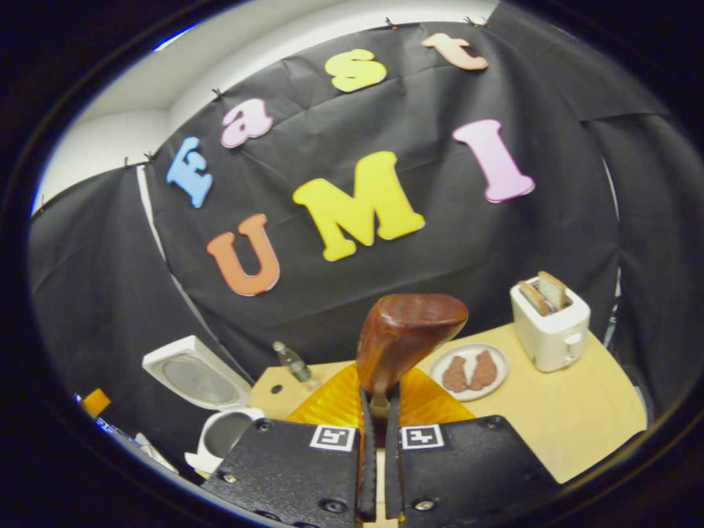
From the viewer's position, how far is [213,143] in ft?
2.540

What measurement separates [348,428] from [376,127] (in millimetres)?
816

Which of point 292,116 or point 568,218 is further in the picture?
point 292,116

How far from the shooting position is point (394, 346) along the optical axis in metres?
0.075

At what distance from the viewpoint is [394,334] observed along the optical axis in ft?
0.234

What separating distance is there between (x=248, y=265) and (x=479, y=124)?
3.283 ft

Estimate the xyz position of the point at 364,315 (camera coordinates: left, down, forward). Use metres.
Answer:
(-0.041, 0.207, 0.808)

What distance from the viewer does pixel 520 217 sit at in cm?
57.9

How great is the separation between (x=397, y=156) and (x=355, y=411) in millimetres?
739

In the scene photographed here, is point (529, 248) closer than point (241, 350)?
Yes

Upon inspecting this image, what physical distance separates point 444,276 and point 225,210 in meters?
0.868

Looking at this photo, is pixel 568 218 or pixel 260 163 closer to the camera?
pixel 568 218

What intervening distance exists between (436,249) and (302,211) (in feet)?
1.524

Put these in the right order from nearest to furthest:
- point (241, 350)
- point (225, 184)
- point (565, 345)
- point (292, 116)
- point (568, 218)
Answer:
point (565, 345) < point (568, 218) < point (292, 116) < point (225, 184) < point (241, 350)

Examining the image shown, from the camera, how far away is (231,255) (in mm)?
865

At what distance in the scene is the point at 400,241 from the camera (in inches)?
28.20

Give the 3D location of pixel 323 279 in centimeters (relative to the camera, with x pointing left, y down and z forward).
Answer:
(9.9, 6.2, 81.3)

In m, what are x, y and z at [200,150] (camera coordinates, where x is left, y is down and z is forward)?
(0.704, -0.582, 0.787)

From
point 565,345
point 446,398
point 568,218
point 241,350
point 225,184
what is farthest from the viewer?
point 241,350

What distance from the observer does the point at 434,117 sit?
0.579m

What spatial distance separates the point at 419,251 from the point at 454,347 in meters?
0.341

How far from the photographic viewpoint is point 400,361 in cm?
8.1

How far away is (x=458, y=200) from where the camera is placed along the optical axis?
632 mm
